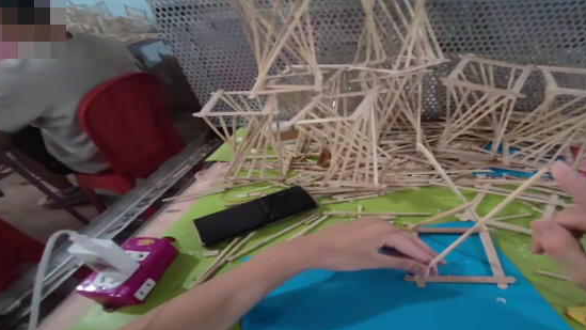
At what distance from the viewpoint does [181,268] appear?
40.5 centimetres

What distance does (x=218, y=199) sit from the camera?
54.1 centimetres

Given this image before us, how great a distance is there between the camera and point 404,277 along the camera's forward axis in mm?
325

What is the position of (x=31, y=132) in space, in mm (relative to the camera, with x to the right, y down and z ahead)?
(-986, -143, 1532)

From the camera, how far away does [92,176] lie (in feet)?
5.174

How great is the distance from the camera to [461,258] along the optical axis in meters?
0.337

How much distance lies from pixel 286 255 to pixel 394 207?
20.6cm

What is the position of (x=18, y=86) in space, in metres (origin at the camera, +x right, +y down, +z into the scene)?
(-0.736, -0.264, 1.128)

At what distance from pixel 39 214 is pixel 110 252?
6.465ft

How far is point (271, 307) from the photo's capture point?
32.3cm

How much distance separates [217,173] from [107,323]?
0.323 meters

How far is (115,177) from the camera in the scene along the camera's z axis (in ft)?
4.933

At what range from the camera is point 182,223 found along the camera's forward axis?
486 millimetres

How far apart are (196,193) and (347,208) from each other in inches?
9.96

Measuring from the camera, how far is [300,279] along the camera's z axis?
0.351 metres

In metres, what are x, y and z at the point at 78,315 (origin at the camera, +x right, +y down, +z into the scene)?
(-0.226, 0.214, 0.364)

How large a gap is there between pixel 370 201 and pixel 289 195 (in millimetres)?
245
